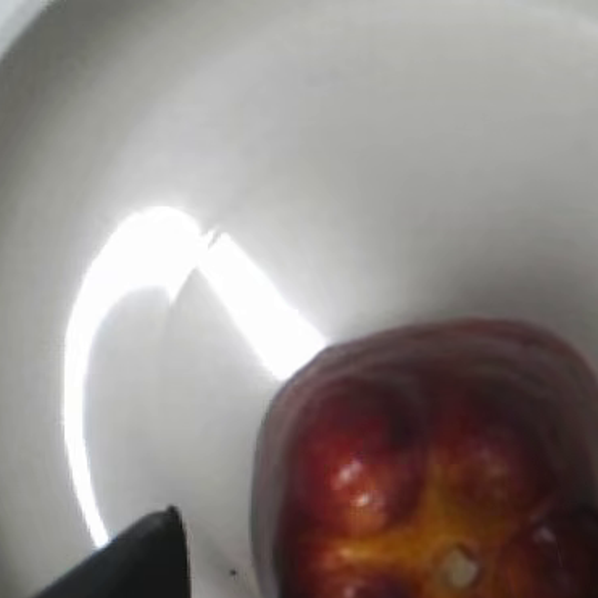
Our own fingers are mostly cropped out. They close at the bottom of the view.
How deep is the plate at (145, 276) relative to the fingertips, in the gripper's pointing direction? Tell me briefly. Around 67 millimetres forward.
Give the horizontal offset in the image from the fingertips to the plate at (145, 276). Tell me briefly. Should be 58 millimetres left.
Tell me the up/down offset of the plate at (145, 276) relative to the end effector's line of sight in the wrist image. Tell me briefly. Jog 28 millimetres up.
